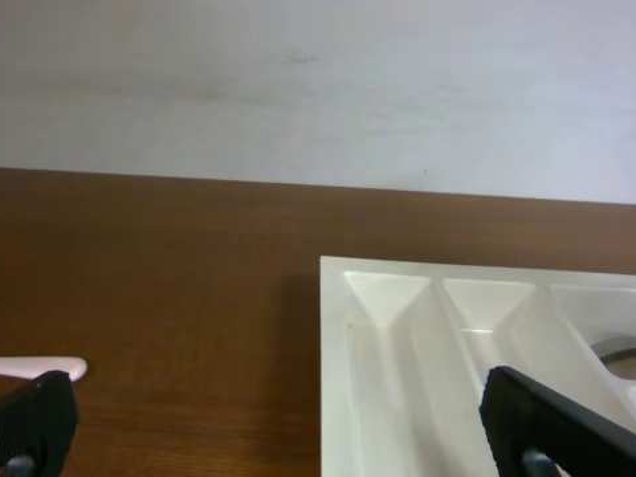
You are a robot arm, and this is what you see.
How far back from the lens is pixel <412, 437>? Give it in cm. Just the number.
28.6
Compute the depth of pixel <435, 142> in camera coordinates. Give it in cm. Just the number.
59.1
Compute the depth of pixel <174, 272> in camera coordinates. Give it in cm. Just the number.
41.3
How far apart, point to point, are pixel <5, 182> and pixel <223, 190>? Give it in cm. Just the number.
30.8
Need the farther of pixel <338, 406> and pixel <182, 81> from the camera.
pixel <182, 81>
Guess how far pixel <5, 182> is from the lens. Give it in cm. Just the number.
56.7
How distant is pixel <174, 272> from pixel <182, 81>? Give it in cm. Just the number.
27.7
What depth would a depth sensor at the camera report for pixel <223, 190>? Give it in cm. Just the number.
58.8
